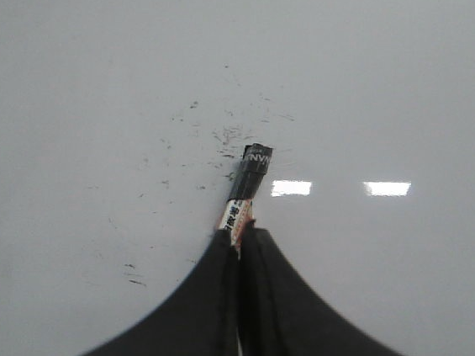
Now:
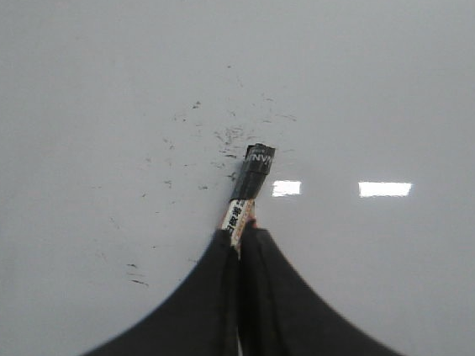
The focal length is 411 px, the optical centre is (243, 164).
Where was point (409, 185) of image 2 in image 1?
[408, 185]
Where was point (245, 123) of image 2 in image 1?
[243, 123]
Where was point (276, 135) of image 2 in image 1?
[273, 134]
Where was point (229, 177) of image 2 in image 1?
[227, 177]
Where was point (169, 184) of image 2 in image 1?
[166, 184]
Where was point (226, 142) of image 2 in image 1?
[224, 142]
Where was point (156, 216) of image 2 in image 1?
[154, 216]
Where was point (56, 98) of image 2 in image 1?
[54, 98]
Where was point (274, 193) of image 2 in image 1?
[272, 193]
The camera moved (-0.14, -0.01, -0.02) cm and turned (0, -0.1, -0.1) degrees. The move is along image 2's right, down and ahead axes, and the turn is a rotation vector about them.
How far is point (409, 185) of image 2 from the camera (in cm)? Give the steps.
Match in image 1: (408, 185)
Lens distortion: small
Corrected for the turn = (408, 185) rotated by (0, 0.1, 0.1) degrees = (409, 185)
Parallax in x = 409 - 409 = 0 px, too small to triangulate
Estimated depth ≈ 32.3 cm
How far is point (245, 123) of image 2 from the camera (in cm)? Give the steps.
Match in image 1: (243, 123)
Lens distortion: small
Corrected for the turn = (243, 123) rotated by (0, 0.1, 0.1) degrees = (244, 123)
Parallax in x = 244 - 245 = -1 px, too small to triangulate
Estimated depth ≈ 33.0 cm
